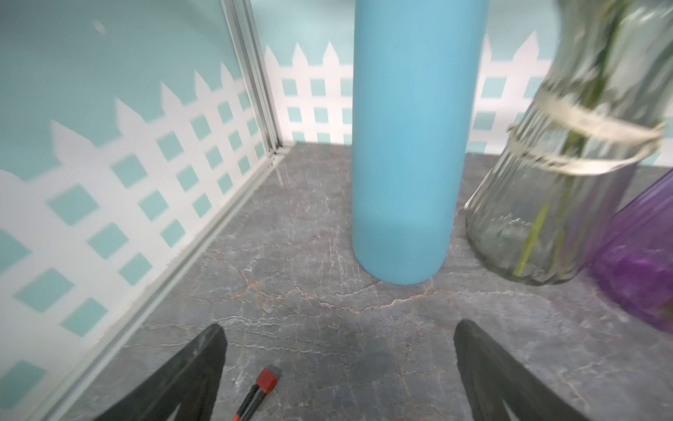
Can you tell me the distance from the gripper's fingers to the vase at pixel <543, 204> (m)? around 0.177 m
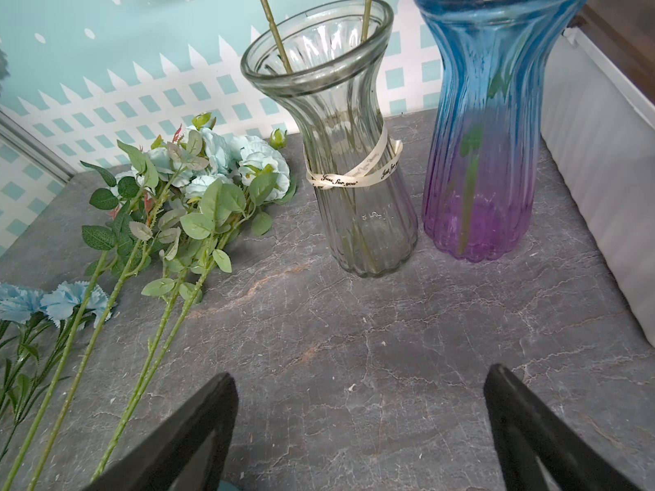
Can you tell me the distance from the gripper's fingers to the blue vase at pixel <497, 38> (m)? around 0.173 m
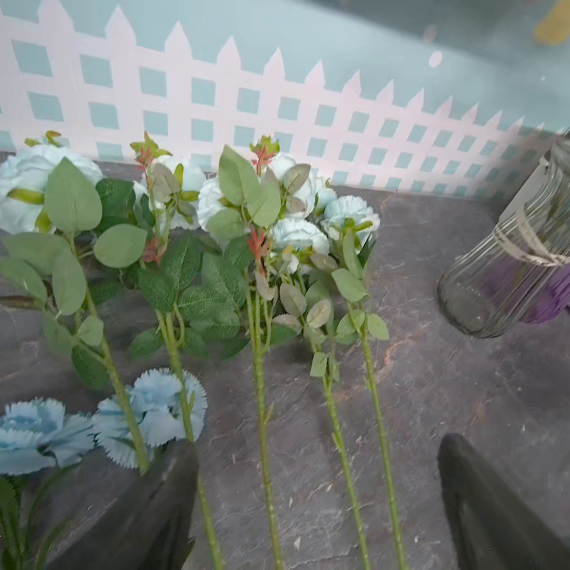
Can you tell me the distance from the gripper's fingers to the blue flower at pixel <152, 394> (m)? around 0.167 m
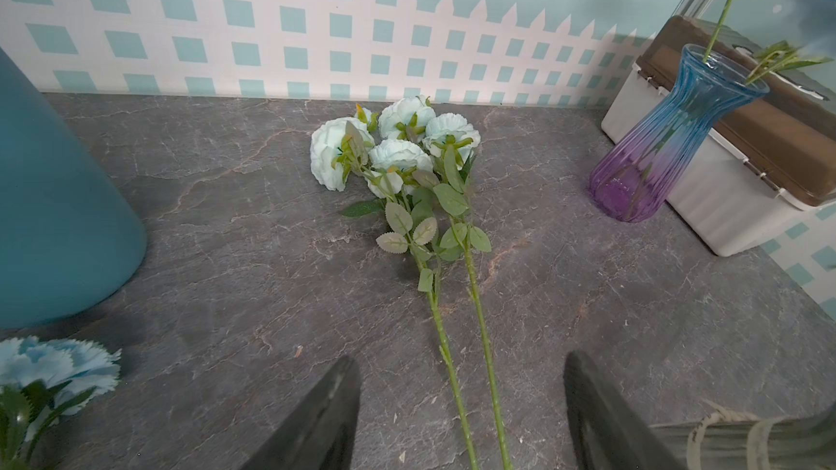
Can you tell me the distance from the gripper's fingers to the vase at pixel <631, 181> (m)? around 0.440 m
